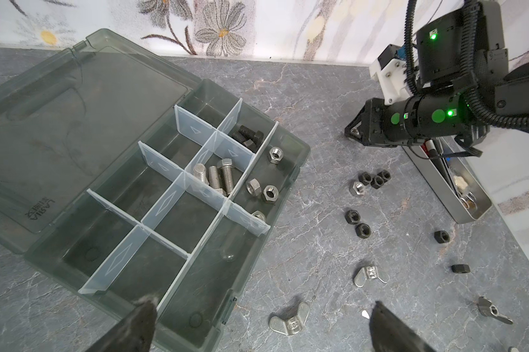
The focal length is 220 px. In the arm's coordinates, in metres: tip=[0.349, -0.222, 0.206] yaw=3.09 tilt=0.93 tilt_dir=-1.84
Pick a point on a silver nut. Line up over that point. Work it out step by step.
Silver nut: pixel (275, 154)
Where the gripper would land: (216, 304)
Gap right in the picture ≈ 0.082 m
Gap up in the picture ≈ 0.214 m
Picture right, in the arm's axes = (cos(yaw), sin(yaw)) = (cos(3.09), sin(3.09)) = (-0.999, 0.052)
Picture up, in the arm's axes = (-sin(yaw), cos(yaw)) = (-0.052, -0.999)
Move = gap right * picture right + gap up * picture up = 0.082 * (-0.999, 0.052) + 0.214 * (-0.052, -0.999) = (-0.093, -0.210) m
New position = tip + move = (0.349, -0.222) + (-0.093, -0.210) = (0.256, -0.432) m
Distance to move = sqrt((-0.093)^2 + (-0.210)^2) = 0.230 m
Lined up before the move (within 0.02 m)? 0.230 >= 0.02, so no
